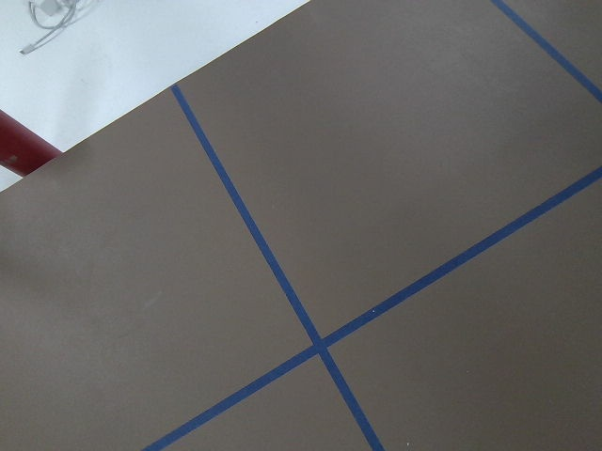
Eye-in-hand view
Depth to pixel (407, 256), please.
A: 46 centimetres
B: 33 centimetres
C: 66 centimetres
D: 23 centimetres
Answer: A
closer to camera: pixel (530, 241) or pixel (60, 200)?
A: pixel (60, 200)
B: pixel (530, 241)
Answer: B
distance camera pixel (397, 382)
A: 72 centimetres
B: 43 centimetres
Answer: B
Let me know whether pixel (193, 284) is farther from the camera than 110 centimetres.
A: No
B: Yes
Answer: A
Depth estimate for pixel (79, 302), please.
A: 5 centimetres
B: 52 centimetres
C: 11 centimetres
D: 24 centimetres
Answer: B
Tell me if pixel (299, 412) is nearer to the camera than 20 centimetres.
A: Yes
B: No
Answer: B
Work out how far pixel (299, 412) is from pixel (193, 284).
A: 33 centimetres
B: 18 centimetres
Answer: B
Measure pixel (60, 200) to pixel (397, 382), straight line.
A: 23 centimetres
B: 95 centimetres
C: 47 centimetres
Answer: C
